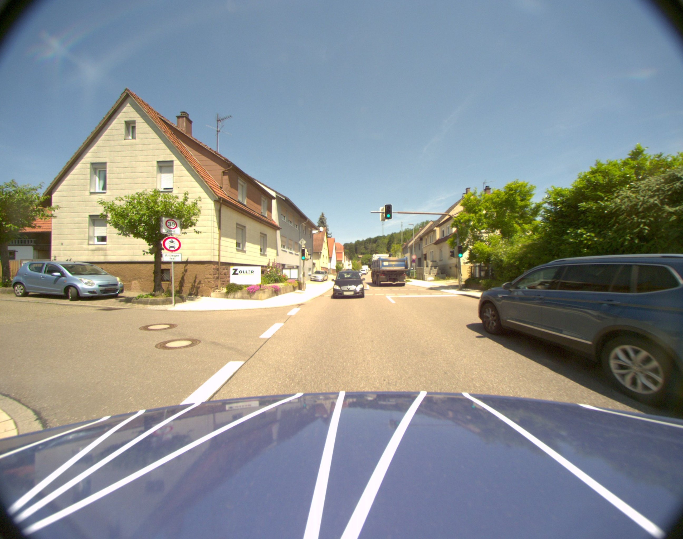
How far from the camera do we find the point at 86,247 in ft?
40.5

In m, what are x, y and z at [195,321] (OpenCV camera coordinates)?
(-4.61, 1.54, 7.52)

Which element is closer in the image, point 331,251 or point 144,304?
point 144,304

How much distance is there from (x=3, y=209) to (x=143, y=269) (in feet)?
16.0

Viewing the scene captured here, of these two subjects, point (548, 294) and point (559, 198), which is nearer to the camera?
point (548, 294)

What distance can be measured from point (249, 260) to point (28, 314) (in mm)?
9228

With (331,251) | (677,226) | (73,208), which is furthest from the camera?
(331,251)

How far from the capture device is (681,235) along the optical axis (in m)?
5.35

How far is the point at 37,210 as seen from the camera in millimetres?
10314

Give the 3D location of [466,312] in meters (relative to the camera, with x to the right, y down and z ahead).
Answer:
(4.59, 1.50, 8.94)

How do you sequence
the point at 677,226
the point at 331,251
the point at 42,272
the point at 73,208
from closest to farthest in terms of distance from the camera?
the point at 677,226
the point at 42,272
the point at 73,208
the point at 331,251

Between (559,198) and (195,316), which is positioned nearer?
(195,316)

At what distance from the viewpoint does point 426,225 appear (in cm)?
5484

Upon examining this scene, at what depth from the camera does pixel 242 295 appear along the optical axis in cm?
1172

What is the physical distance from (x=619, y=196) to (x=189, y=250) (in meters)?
16.5

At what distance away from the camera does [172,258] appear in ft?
29.2

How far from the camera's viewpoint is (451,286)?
66.5 ft

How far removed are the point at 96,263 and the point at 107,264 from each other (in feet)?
2.16

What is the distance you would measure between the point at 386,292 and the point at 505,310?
1217 cm

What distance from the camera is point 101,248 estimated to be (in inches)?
484

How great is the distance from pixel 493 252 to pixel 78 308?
61.5 feet

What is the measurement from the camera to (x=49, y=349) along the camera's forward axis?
4727 millimetres

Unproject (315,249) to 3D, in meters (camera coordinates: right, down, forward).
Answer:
(-4.79, -3.93, 41.91)
